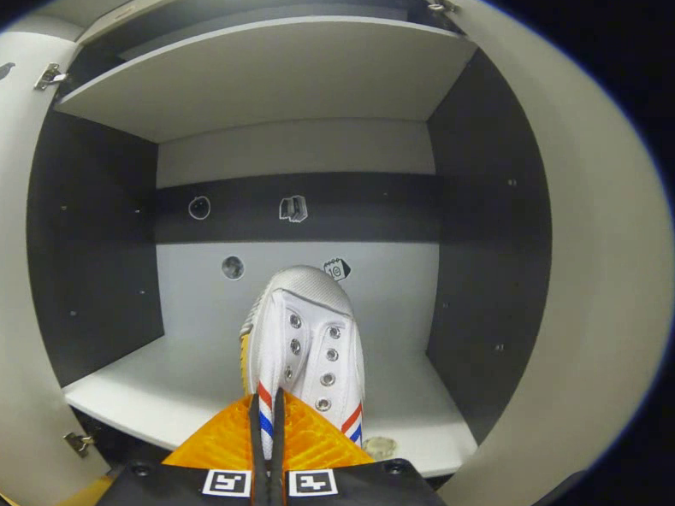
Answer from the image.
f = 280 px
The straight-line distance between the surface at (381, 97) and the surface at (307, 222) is 246 mm.
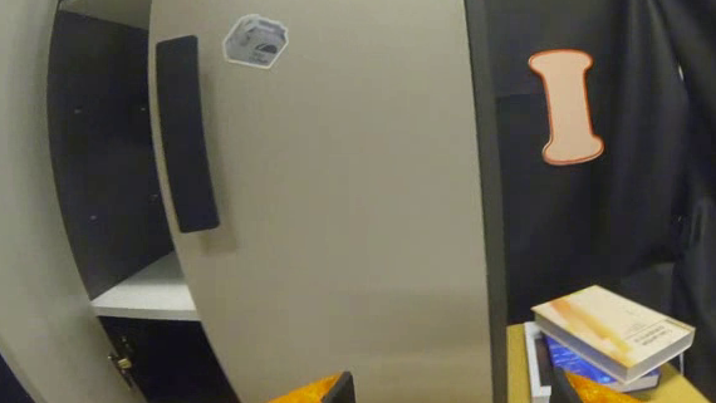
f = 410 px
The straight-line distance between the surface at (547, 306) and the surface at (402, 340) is 457 mm.
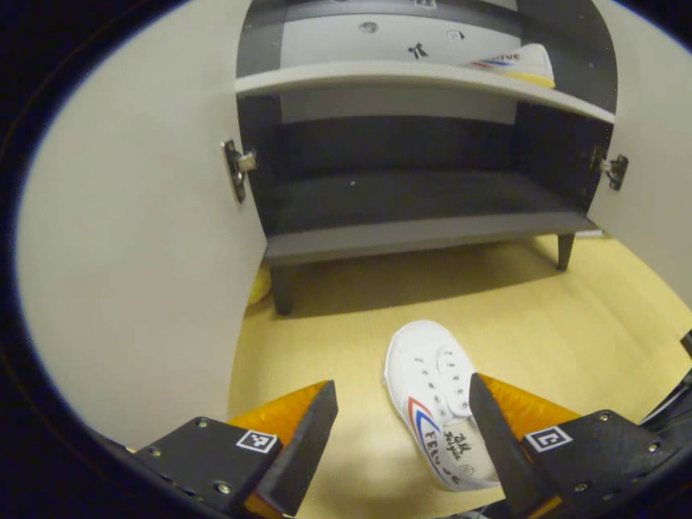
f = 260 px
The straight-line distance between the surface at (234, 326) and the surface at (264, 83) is 227 mm.
